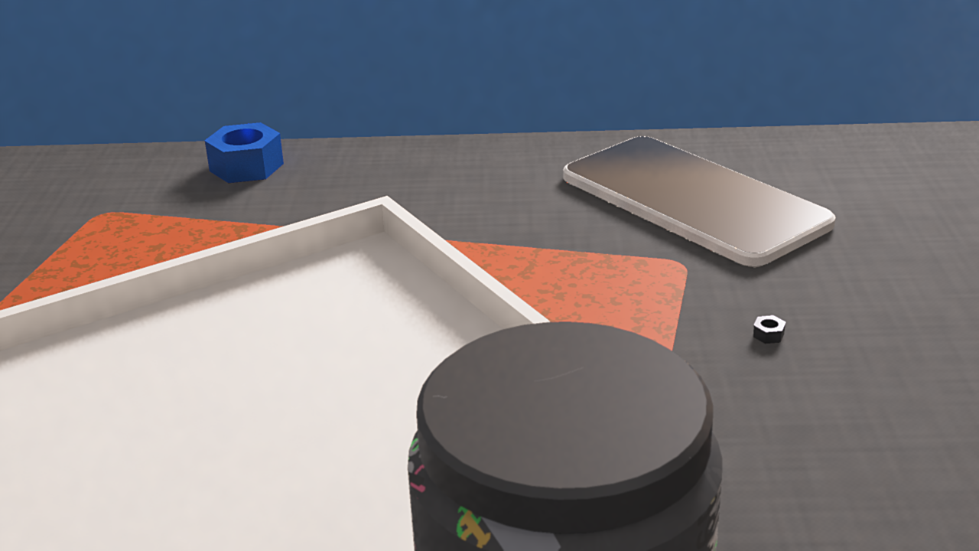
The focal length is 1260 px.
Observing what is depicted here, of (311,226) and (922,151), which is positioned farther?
(922,151)

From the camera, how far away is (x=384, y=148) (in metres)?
0.775

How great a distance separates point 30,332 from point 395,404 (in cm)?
18.4

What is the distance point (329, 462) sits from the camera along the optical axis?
505 mm

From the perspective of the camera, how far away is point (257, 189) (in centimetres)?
73.1

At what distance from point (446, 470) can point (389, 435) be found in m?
0.196

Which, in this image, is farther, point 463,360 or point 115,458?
point 115,458

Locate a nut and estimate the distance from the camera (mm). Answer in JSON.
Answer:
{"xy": [244, 152], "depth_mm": 732}

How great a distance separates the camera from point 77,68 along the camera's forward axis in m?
1.071

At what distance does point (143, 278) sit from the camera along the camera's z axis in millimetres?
608

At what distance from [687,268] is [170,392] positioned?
0.260m

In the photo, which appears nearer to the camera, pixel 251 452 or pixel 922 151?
pixel 251 452

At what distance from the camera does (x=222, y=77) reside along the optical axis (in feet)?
3.525

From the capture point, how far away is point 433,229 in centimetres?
68.2

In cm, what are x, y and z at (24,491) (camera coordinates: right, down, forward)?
(-18.3, 8.5, 49.5)

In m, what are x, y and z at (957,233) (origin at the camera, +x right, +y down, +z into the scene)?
(0.245, -0.022, 0.659)

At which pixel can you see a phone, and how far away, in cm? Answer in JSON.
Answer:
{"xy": [700, 200], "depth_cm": 68.3}

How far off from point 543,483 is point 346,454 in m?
0.209

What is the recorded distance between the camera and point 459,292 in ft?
2.022
